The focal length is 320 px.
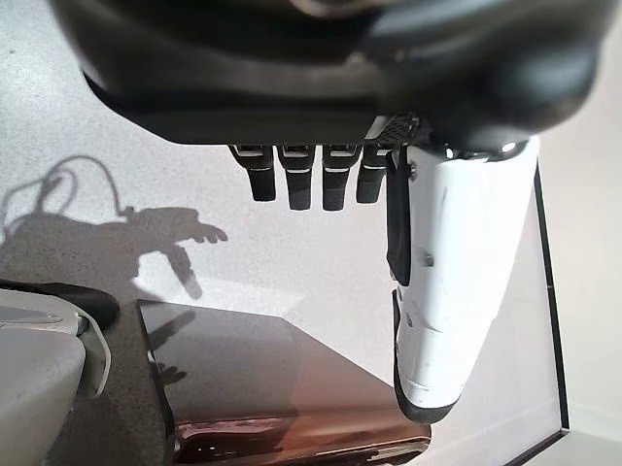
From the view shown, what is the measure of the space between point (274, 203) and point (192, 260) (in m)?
0.207

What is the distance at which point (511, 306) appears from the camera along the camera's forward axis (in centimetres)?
123.7

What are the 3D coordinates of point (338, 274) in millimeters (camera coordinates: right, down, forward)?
(47, 110, 756)

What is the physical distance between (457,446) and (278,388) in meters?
0.930

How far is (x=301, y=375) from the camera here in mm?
329

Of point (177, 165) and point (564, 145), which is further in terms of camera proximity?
point (564, 145)

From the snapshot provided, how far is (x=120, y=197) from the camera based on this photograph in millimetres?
513

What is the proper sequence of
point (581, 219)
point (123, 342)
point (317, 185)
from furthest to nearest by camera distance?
1. point (581, 219)
2. point (317, 185)
3. point (123, 342)

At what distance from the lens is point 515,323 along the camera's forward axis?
1.232 m

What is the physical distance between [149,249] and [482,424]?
1126 mm

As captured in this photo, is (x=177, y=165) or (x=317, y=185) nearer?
(x=177, y=165)

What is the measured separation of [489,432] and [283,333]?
95.8 centimetres

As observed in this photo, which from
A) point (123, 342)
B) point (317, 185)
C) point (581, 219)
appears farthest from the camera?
point (581, 219)

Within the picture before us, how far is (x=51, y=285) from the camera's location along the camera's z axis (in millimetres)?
438

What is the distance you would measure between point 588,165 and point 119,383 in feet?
5.804

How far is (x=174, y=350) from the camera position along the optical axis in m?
0.318

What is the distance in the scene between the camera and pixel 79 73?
506 millimetres

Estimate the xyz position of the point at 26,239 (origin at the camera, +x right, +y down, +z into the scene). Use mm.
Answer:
(-410, 14, 439)

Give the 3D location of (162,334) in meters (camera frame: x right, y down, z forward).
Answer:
(-0.179, 0.121, 0.360)

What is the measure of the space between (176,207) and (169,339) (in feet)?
0.922

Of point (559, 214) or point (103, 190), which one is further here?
point (559, 214)

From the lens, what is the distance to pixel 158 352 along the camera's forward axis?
0.993 ft

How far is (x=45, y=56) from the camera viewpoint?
48.3 centimetres
